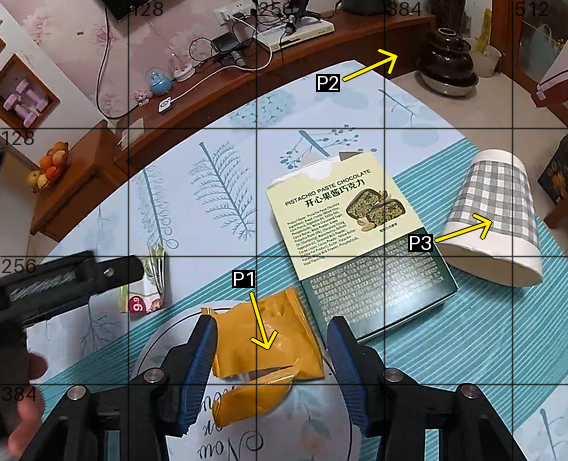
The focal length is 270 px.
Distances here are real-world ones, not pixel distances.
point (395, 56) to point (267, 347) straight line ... 1606 mm
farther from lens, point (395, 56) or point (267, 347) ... Point (395, 56)
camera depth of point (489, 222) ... 138 mm
